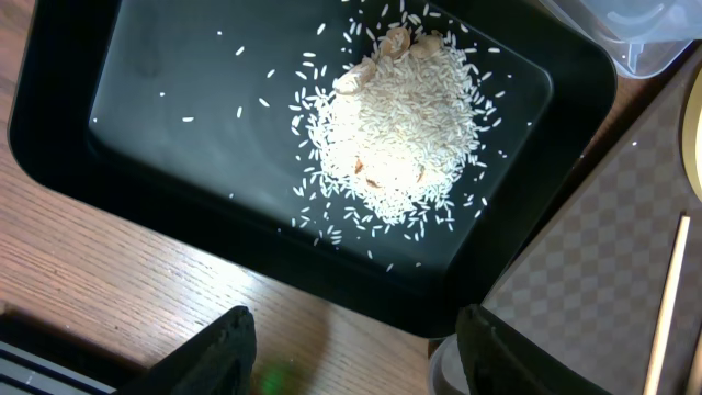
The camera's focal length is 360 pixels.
Question: Distance of the black tray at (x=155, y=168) from the lens? (in millimeters)
Answer: Its depth is about 222 mm.

Question: how far left or right do the fingers have to go to be in line with the black tray
(in millimeters)
Answer: From here, 124 mm left.

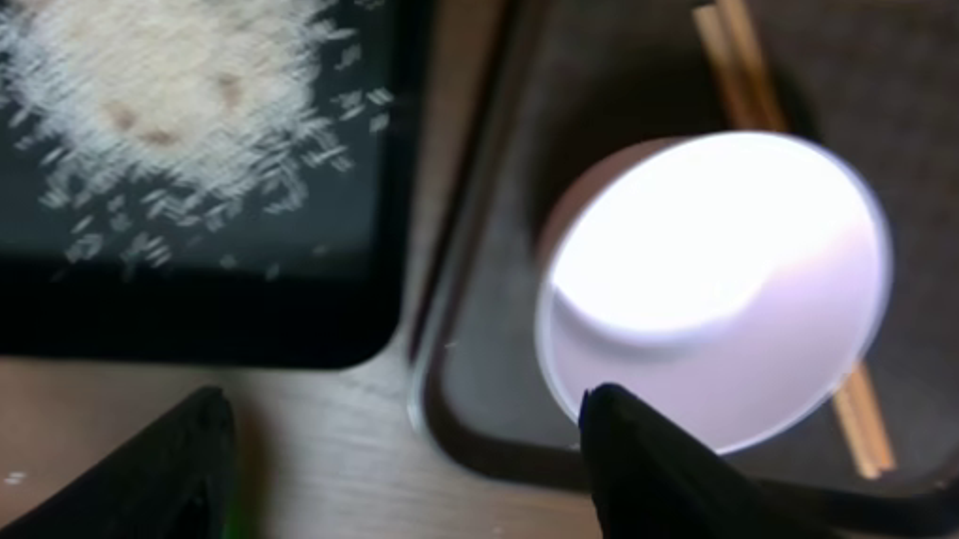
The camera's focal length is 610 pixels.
Question: Distance of the black tray at (x=886, y=65) from the lens? (in millimeters)
Answer: Its depth is about 234 mm.

Question: how far left or right do the fingers have to go to be in line with the black tray at (x=886, y=65)
(in millimeters)
Answer: From here, 187 mm right.

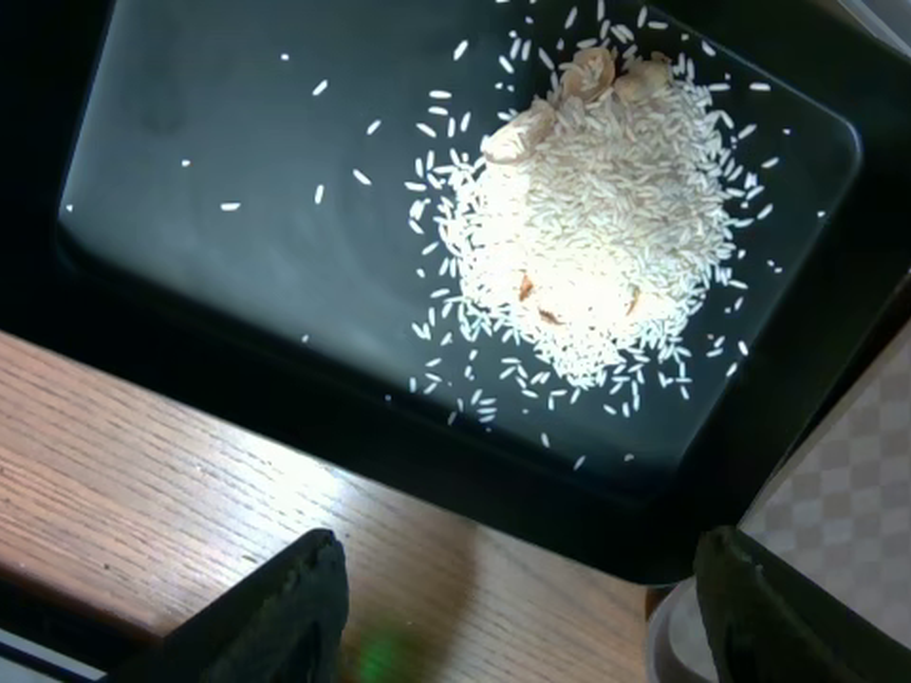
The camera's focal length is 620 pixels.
Question: Distance of the black tray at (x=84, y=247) from the lens? (in millimeters)
Answer: Its depth is about 216 mm.

Question: how far left or right do the fingers have to go to be in line with the black tray
(in millimeters)
Answer: From here, 153 mm left.

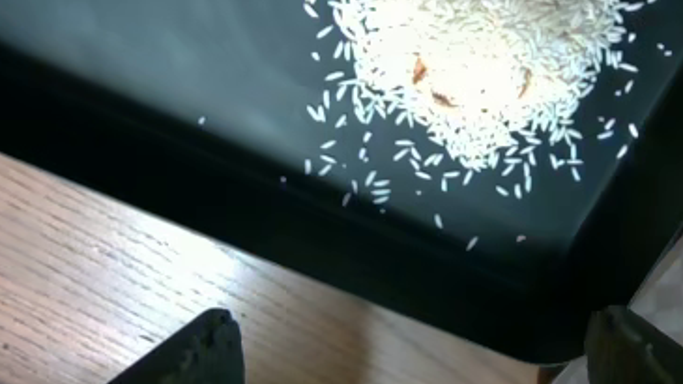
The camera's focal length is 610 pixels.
Question: Distance of the black tray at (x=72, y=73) from the lens? (in millimeters)
Answer: Its depth is about 222 mm.

Question: how far left or right do the fingers have to go to be in line with the black tray
(in millimeters)
Answer: From here, 124 mm left.

